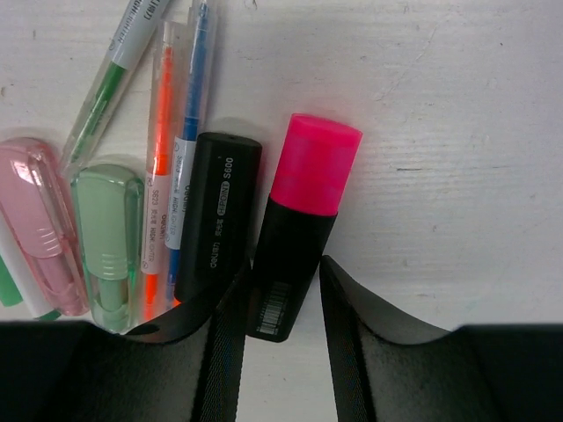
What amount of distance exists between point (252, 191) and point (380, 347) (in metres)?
0.09

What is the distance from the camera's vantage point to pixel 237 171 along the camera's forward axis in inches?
5.10

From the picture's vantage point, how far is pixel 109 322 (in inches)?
6.66

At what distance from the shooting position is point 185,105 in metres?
0.13

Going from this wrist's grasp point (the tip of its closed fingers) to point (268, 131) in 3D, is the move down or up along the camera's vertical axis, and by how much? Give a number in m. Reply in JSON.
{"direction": "up", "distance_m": 0.051}

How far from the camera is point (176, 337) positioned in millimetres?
66

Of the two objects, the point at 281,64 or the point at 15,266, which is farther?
the point at 15,266

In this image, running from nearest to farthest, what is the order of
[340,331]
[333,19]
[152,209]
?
[340,331], [333,19], [152,209]

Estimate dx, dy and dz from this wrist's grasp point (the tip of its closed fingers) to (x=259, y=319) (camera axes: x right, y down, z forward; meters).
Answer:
(-0.012, 0.029, 0.008)

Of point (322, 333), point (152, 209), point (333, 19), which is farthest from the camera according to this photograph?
point (322, 333)

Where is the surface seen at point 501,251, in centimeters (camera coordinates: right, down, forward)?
(9.4, 1.6, 15.1)

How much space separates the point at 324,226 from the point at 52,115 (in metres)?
0.12

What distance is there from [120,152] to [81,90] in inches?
1.04

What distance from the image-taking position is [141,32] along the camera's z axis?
4.73 inches

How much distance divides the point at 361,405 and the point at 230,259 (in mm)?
89

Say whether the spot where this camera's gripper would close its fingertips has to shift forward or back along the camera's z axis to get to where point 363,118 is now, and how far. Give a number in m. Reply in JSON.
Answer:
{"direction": "back", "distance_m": 0.019}

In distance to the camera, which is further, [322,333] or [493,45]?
[322,333]

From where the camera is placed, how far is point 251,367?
0.624 feet

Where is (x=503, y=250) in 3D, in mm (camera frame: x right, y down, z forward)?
(95, 15, 151)

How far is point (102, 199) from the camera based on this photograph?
13.9cm

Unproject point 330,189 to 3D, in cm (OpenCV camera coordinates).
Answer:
(1.5, -1.0, 12.8)

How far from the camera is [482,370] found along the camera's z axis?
1.24 inches

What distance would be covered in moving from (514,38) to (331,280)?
103 mm

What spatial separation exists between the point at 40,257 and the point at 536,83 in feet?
0.70

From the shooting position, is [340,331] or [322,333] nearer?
[340,331]

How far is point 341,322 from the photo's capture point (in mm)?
86

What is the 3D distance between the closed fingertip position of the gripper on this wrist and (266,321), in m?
0.03
